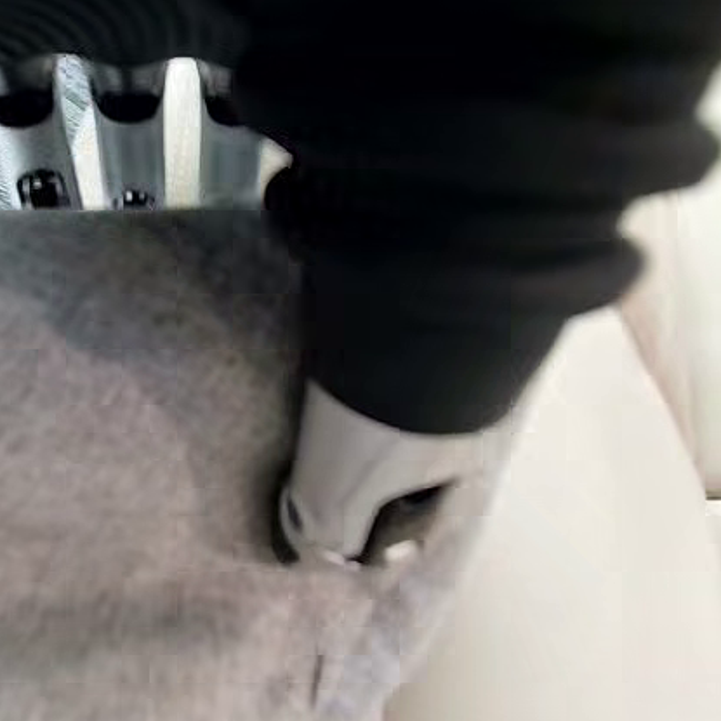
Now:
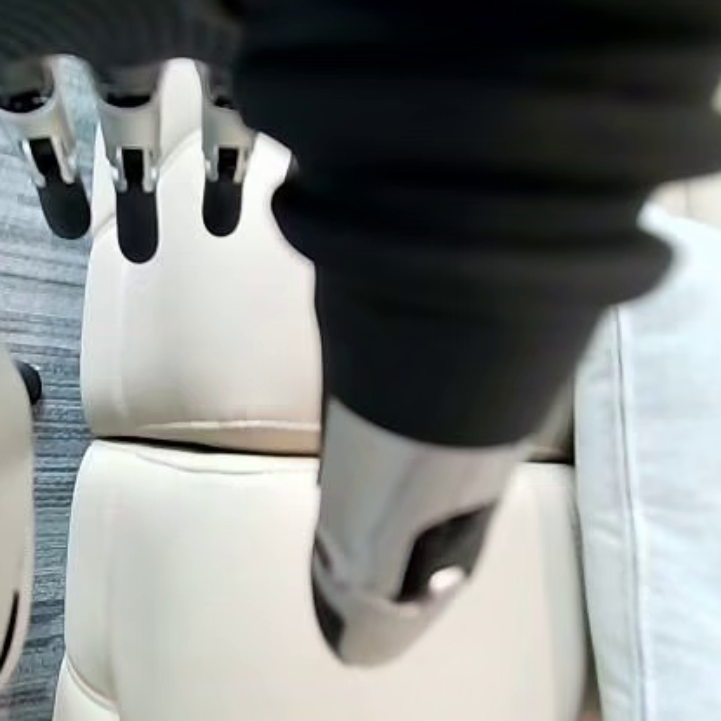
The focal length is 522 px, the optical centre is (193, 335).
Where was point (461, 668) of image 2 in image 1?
[701, 558]
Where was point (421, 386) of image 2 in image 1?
on the gripper
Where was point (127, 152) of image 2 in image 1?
moved
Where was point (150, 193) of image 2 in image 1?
moved
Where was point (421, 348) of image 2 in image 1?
on the gripper
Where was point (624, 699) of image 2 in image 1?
out of view
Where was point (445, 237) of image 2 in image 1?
on the gripper
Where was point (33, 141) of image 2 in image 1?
moved
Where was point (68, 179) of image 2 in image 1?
moved
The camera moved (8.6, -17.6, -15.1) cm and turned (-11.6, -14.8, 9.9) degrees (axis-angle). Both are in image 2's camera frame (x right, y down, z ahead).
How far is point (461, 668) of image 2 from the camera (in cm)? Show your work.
Match in image 1: (701, 558)
Lens distortion: small
Without the rotation = (701, 558) rotated by (11.6, 14.8, -9.9) degrees = (1049, 372)
Disparity in x = 1049 - 461 = 588 px
Pixels from centre = 1049 - 193 = 856 px
Depth = (focal length * move right - pixels from centre * move ahead) / disparity = (522 * 8.6 - 856 * (-15.1)) / 588 = (4489.2 - (-12925.6)) / 588 = 17414.8 / 588 = 29.6 cm
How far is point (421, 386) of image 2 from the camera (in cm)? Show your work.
Match in image 1: it moves with the camera, so can't triangulate
Estimated depth ≈ 6.0 cm
